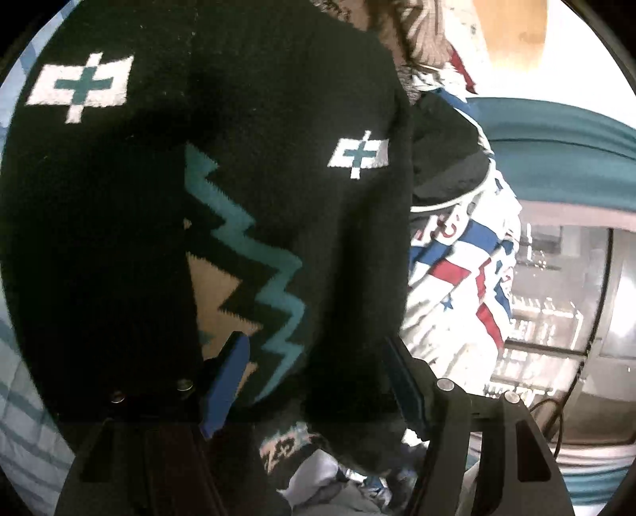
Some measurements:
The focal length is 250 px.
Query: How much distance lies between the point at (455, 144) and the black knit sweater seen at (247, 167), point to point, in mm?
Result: Approximately 323 mm.
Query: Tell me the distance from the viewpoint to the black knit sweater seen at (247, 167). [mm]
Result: Approximately 154 mm.
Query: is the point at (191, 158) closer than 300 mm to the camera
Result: Yep.
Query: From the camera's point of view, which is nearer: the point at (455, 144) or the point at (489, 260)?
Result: The point at (455, 144).
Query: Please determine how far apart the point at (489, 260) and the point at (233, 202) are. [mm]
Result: Approximately 430 mm.
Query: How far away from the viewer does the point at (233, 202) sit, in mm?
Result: Approximately 159 mm.
